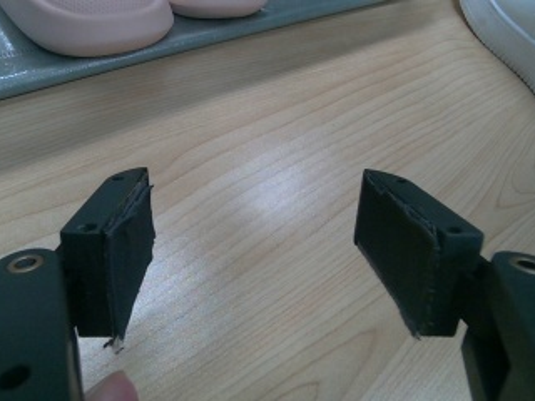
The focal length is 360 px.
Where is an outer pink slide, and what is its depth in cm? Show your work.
Location: (82, 29)
Edge pixels: (19, 28), (169, 28)
Span in the image = 169 − 19 = 150 px
Physical span ≈ 8.1 cm
Depth = focal length × physical span ÷ span in the image = 360 × 8.1 ÷ 150 = 19.4 cm
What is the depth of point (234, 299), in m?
0.162
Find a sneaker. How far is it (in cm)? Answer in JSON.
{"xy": [530, 30], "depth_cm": 32.4}
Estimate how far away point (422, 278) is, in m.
0.079
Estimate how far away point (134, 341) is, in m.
0.143
